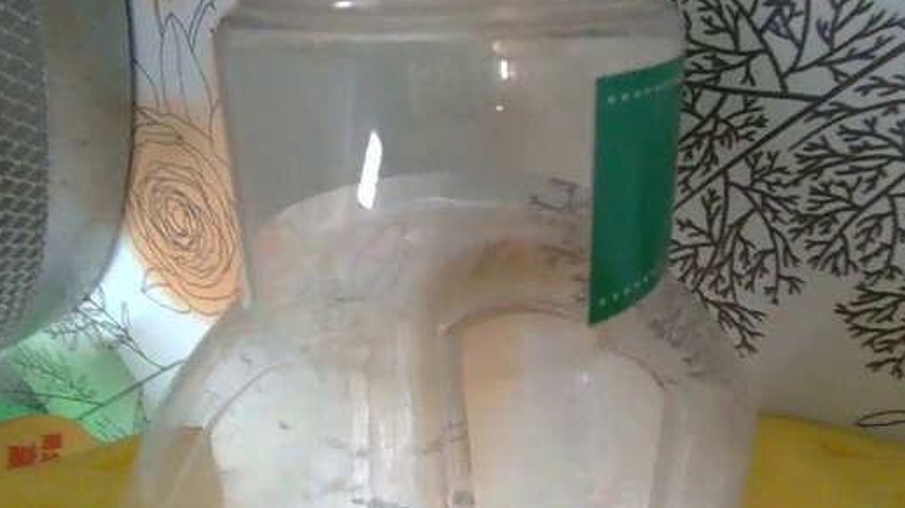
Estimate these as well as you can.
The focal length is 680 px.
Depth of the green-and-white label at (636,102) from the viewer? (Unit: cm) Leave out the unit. 7.9
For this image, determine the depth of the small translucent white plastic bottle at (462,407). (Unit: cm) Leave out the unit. 7.2
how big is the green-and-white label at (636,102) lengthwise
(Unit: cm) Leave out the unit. 2.8
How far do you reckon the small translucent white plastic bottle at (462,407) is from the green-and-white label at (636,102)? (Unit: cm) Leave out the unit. 4.0
